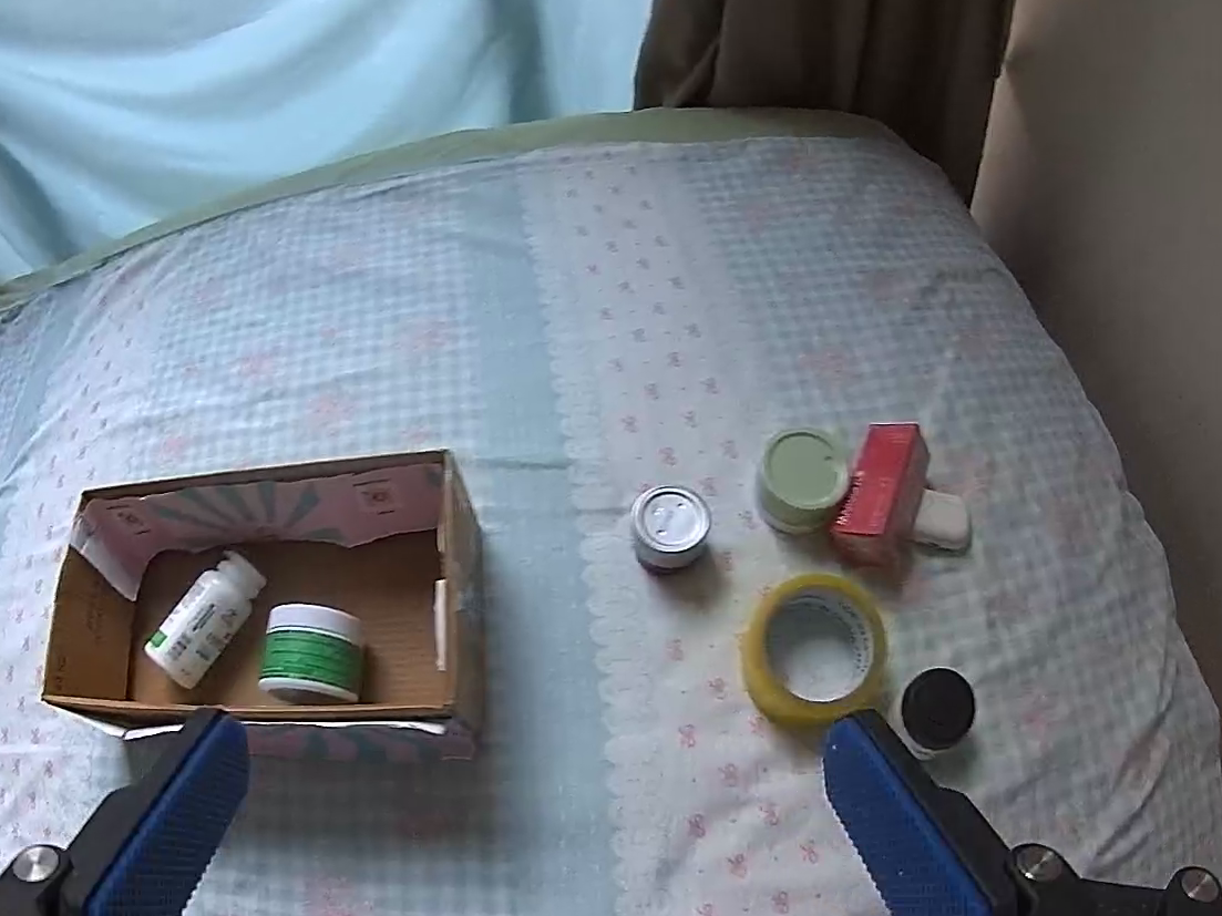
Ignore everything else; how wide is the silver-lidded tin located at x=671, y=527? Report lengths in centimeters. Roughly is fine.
5 cm.
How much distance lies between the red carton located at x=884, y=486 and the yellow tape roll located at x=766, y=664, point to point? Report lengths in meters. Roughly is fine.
0.15 m.
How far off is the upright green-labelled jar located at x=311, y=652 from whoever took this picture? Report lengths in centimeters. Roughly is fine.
41 cm.
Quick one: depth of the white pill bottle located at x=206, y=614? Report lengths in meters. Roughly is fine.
0.46 m.
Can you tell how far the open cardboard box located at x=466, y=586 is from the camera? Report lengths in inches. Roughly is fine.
17 in.
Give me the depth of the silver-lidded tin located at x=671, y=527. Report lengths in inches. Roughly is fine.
18 in.
